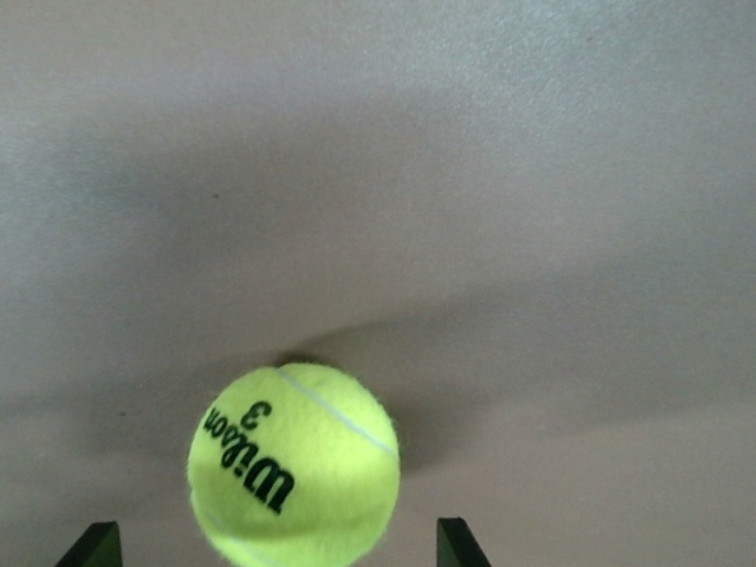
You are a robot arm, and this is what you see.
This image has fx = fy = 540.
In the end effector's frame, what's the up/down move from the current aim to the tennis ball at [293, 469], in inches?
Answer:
1.0 up
